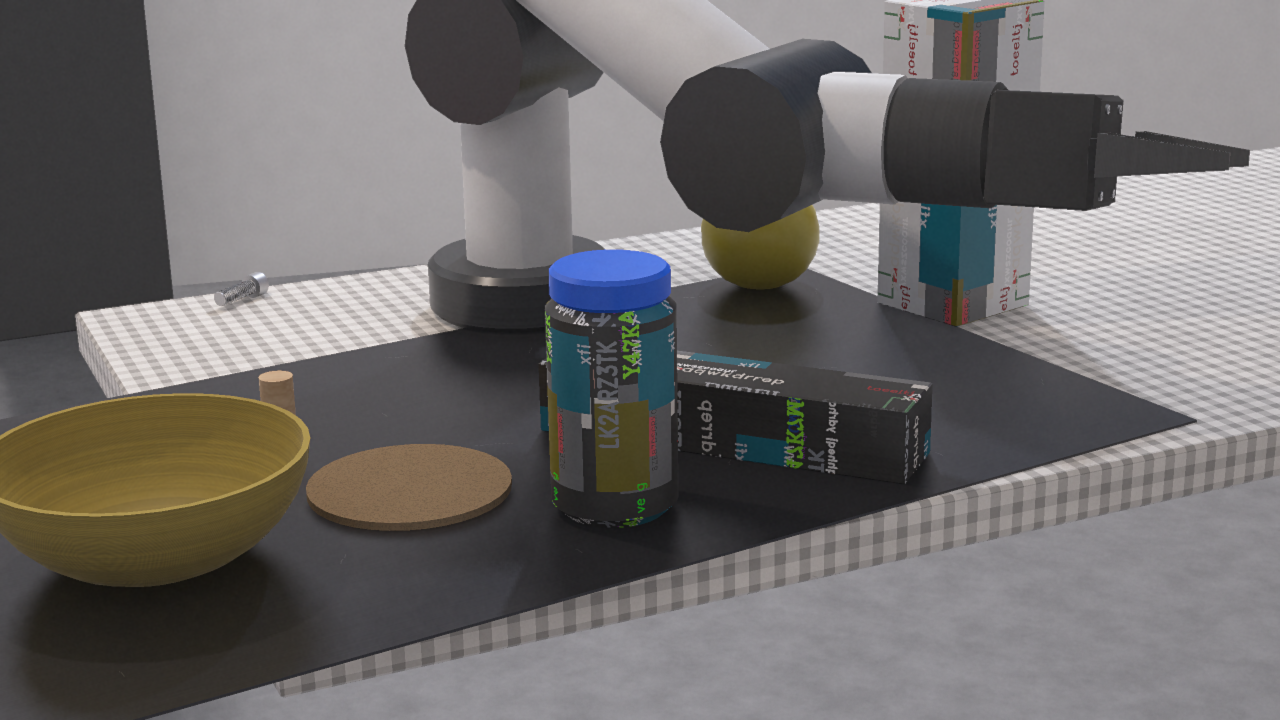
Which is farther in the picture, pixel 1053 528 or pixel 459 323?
pixel 1053 528

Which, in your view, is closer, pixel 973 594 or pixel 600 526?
pixel 600 526

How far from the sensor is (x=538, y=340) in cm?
117.0

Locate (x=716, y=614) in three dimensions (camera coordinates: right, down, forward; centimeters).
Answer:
(10.9, 36.3, 274.1)

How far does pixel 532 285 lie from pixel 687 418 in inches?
8.68

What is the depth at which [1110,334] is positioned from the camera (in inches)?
45.95

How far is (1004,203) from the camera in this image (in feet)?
3.19

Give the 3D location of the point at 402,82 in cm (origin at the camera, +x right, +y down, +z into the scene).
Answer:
(-53.4, -62.4, 432.3)

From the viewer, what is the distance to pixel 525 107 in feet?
3.81

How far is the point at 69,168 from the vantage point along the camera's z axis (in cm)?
393.0

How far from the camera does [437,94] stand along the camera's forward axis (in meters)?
1.16

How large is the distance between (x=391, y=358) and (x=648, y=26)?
0.25 meters

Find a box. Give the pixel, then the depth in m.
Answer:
(797, 416), 0.960 m

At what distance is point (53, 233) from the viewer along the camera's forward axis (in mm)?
3954

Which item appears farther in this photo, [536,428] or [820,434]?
[536,428]

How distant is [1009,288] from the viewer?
120.4 cm

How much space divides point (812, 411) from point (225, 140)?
3496mm

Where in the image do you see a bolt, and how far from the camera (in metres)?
(244, 289), 1.254 metres

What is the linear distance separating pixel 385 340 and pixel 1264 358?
20.60 inches
